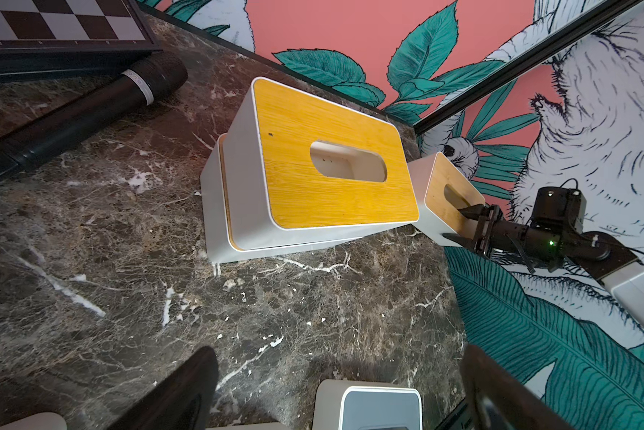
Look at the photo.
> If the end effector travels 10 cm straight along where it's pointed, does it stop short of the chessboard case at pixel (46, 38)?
Yes
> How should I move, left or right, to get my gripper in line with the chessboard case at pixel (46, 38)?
Left
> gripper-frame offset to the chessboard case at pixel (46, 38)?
Left by 29.2 cm; up by 12.5 cm; forward by 23.8 cm
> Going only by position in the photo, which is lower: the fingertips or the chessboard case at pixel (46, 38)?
The fingertips
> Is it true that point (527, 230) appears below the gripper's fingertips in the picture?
No
